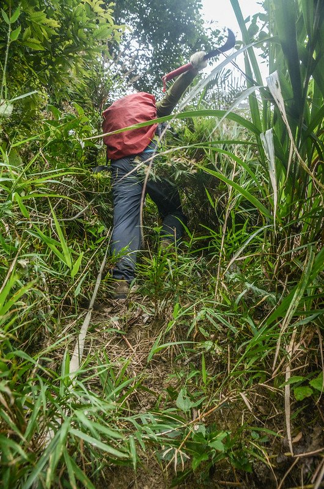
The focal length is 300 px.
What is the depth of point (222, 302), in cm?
132.1
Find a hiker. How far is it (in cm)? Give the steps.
Location: (132, 180)
Edges: (125, 297), (192, 55)
Apparent size = √((192 - 125)² + (297 - 55)²) = 251 px
Physical size ≈ 175.5 cm
Distance from the camera = focal length · physical size / apparent size = 300 · 175.5 / 251 = 209.8 cm
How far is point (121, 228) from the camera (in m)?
1.930
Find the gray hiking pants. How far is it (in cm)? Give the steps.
Location: (132, 211)
Edges: (129, 282), (148, 146)
Apparent size = √((148 - 129)² + (282 - 146)²) = 137 px
Physical size ≈ 92.3 cm
Distance from the camera = focal length · physical size / apparent size = 300 · 92.3 / 137 = 202.1 cm
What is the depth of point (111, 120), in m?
2.219
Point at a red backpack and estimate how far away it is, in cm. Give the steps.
Location: (126, 119)
Edges: (113, 159), (144, 91)
Apparent size = √((144 - 113)² + (159 - 91)²) = 75 px
Physical size ≈ 53.3 cm
Distance from the camera = focal length · physical size / apparent size = 300 · 53.3 / 75 = 213.2 cm
